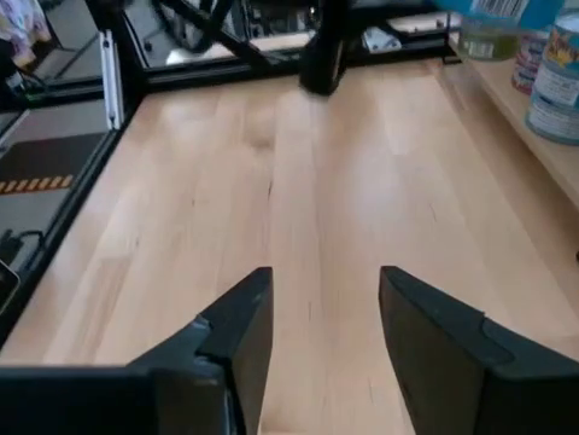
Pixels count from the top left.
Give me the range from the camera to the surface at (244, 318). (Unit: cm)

7.4 cm.

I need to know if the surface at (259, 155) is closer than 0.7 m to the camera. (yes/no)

Yes.

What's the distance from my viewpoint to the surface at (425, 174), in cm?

42.8 cm.

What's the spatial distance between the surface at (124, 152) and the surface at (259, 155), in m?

0.204 m.

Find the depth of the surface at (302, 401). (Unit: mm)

273 mm.

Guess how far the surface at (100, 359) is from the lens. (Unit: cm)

31.9 cm.

